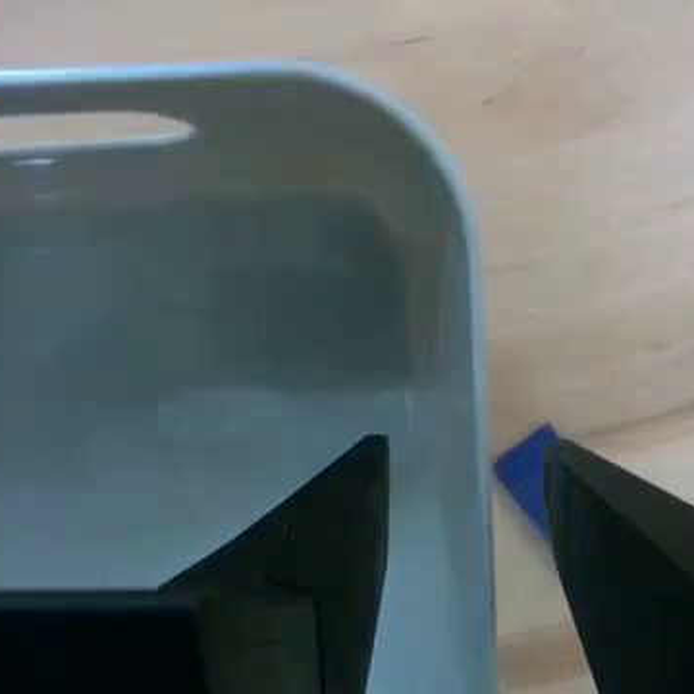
If the gripper were moved to the right, would it end up farther from the blue eraser?
1. Yes
2. No
2
For the gripper to back away from the blue eraser, is the correct image-space direction up or down?
1. up
2. down
1
